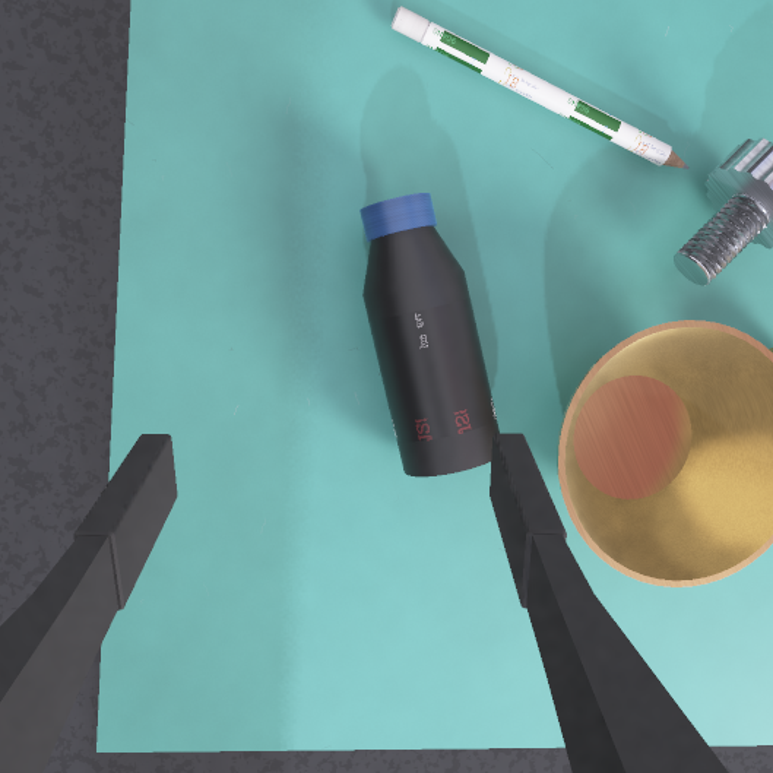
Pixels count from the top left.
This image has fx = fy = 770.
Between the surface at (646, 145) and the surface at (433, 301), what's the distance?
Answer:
about 130 millimetres
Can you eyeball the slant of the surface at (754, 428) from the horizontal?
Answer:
about 64°
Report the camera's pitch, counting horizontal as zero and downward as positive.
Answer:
about 80°
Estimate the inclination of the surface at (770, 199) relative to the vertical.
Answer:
about 1°
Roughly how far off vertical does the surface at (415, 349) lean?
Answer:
about 66°
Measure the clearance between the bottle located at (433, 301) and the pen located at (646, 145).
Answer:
about 63 millimetres
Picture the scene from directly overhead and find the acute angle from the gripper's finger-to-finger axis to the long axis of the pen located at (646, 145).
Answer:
about 24°
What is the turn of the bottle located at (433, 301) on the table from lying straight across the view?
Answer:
about 77°
